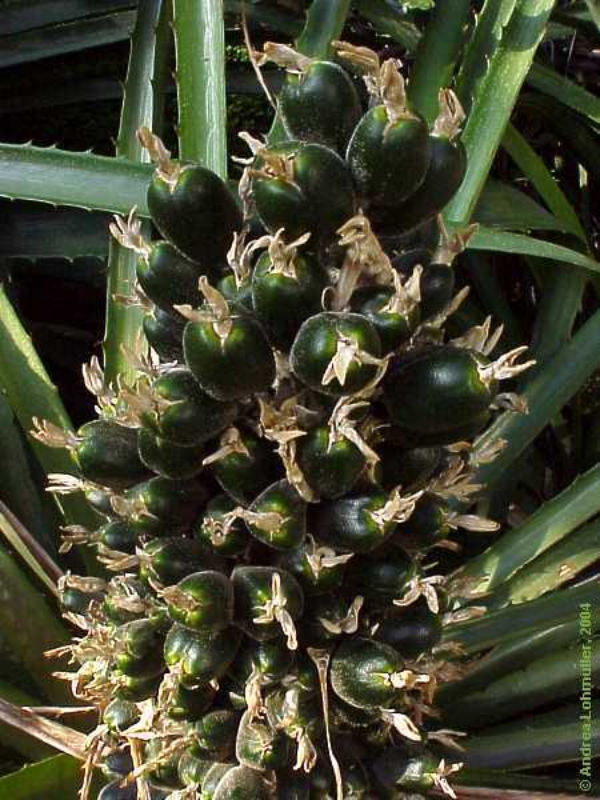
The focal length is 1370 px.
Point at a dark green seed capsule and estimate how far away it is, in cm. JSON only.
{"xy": [436, 392], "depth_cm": 38.1}
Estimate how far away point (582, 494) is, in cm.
57.1
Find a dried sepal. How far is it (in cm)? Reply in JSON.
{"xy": [279, 612], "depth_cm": 38.6}
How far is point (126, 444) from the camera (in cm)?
41.9
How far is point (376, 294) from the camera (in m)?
0.39
